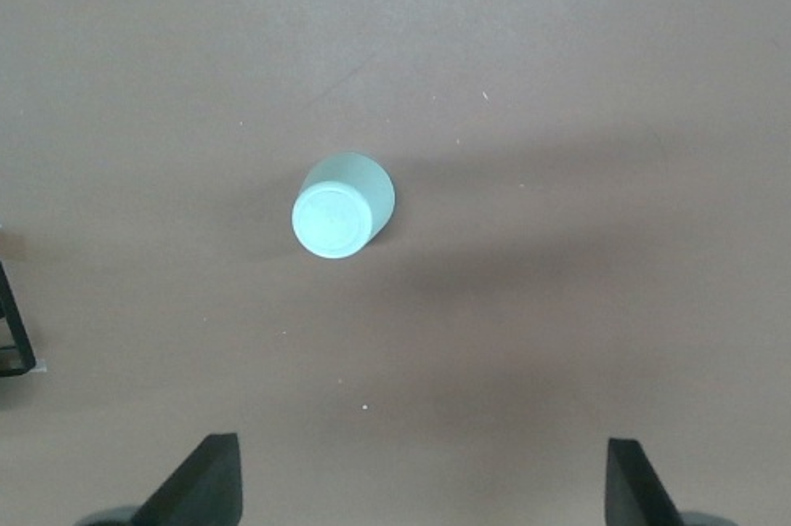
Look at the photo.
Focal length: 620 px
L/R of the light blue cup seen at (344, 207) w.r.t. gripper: Left
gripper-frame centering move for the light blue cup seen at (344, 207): 7.5 centimetres to the left, 4.2 centimetres up
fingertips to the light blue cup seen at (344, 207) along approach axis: 27.6 centimetres
